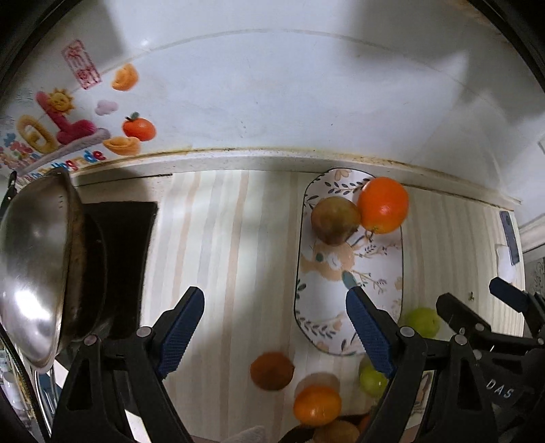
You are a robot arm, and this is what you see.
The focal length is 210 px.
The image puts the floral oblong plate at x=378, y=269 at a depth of 11.1 inches.
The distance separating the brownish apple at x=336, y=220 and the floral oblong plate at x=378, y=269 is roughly 4.4 inches.
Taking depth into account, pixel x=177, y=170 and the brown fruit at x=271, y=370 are 13.7 inches apart.
